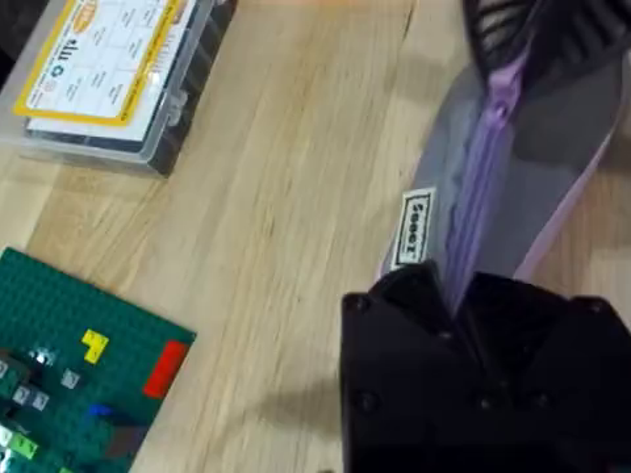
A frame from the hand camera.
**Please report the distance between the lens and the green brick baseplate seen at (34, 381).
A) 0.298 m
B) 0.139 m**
A)

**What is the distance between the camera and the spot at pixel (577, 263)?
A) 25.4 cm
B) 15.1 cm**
A)

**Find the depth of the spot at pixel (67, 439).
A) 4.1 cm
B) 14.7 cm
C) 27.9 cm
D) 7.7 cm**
C)

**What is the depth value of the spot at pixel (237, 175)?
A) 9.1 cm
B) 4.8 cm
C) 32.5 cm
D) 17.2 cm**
C)

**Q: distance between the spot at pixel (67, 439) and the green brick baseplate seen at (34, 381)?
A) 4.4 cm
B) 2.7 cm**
A)

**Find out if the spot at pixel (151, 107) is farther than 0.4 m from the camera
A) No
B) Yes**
A)

